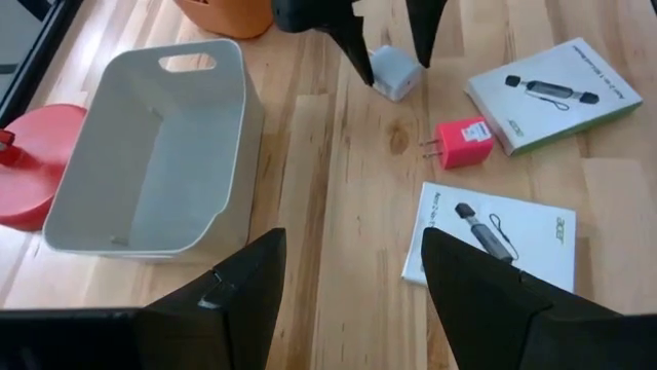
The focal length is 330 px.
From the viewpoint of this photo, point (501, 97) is 31 cm away.
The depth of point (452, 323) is 9 cm.
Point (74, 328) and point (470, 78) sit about 37 cm from each other.
